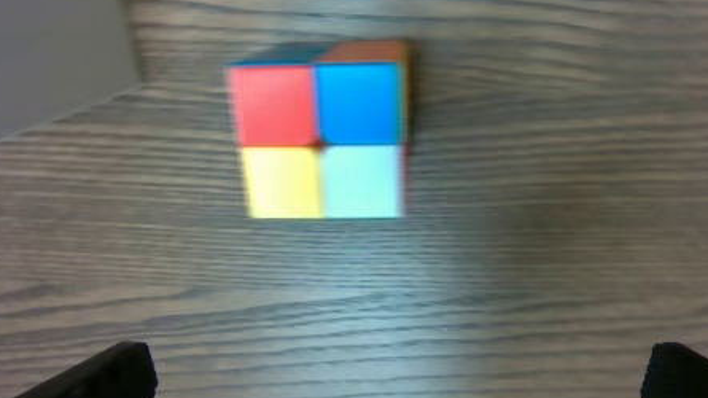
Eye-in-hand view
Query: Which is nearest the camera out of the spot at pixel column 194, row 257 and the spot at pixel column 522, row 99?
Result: spot at pixel column 522, row 99
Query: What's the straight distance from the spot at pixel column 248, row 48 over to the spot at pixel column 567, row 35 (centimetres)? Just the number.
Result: 12
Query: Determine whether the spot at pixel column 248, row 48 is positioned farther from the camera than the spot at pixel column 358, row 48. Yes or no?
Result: Yes.
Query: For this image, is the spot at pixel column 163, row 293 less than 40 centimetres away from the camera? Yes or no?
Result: Yes.
